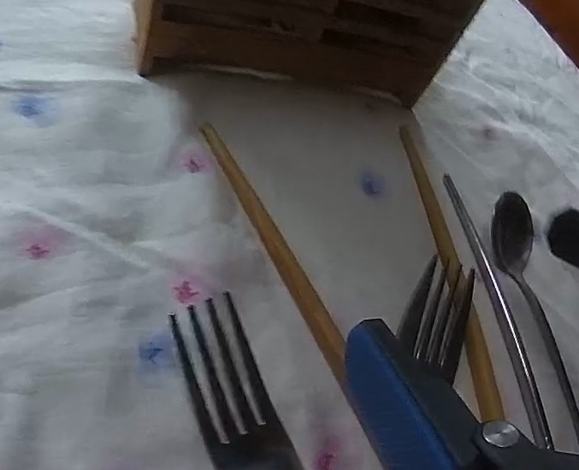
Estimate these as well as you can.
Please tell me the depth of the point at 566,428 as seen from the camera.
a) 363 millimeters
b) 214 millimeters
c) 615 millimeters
b) 214 millimeters
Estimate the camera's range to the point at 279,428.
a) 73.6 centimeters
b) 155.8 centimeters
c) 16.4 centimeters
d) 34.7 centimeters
c) 16.4 centimeters
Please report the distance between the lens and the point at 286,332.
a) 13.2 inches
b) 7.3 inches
b) 7.3 inches
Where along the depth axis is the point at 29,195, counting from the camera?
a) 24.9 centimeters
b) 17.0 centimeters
b) 17.0 centimeters
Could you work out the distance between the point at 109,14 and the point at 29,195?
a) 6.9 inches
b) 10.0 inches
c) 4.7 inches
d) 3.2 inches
c) 4.7 inches
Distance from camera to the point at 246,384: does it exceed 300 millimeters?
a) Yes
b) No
b) No
